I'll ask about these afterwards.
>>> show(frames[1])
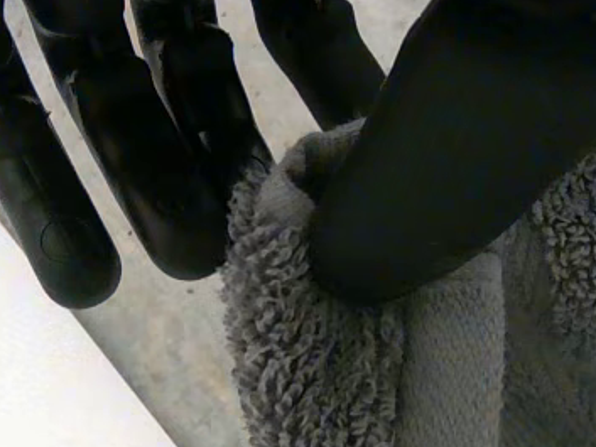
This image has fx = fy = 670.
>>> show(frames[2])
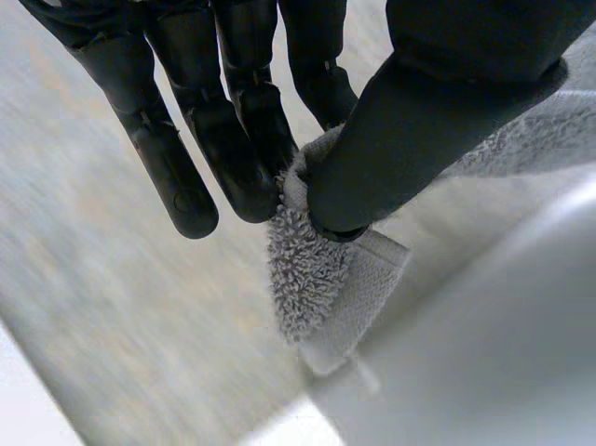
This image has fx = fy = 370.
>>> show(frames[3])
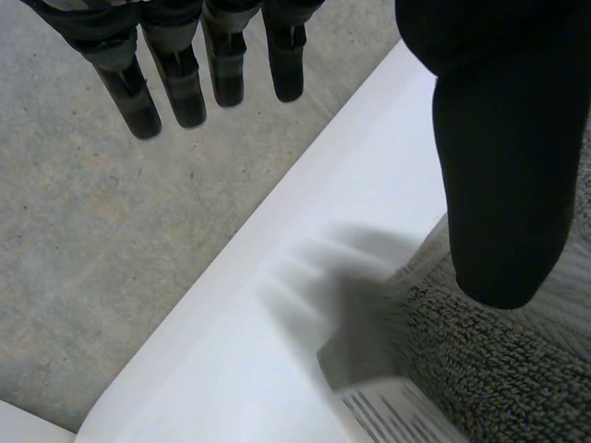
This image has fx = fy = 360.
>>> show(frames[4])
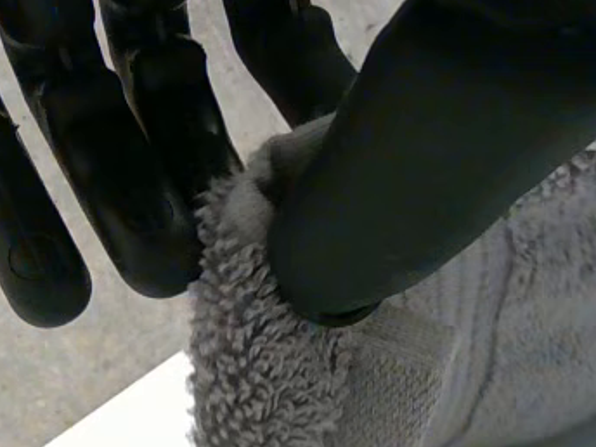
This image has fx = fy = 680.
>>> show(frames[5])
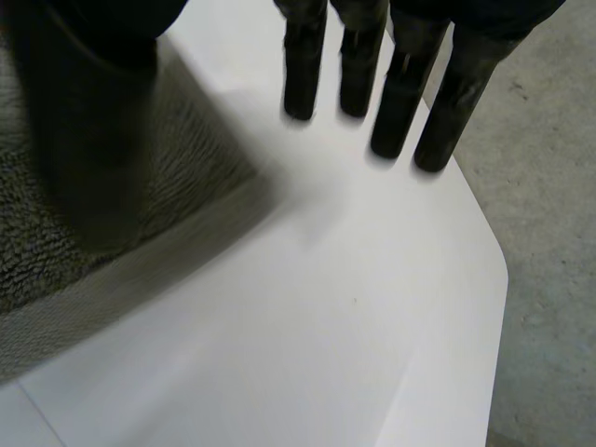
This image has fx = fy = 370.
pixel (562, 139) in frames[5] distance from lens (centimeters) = 46.3
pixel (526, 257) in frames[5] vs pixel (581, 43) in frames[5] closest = pixel (581, 43) in frames[5]
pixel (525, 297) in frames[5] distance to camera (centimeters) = 57.5
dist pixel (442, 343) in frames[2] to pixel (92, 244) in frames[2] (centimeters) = 50.5
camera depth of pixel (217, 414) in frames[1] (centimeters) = 71.1
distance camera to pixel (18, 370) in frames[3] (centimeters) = 44.9
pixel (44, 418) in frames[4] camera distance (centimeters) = 60.5
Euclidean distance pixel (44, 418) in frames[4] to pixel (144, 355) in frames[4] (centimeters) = 11.0
